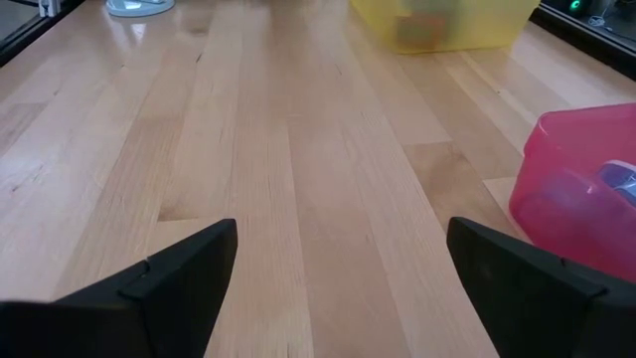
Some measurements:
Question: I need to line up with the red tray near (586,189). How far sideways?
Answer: Right: 12 cm.

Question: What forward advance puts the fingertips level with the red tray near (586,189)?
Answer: 5 cm.

